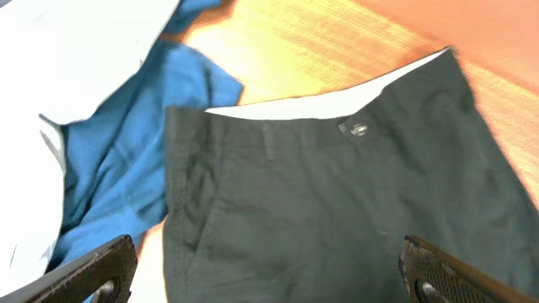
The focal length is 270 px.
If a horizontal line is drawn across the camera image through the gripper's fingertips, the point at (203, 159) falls above it.
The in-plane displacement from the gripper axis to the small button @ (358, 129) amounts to 0.12 m right and 0.06 m down.
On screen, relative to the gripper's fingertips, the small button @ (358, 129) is higher.
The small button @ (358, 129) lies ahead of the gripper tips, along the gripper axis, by 0.27 m.
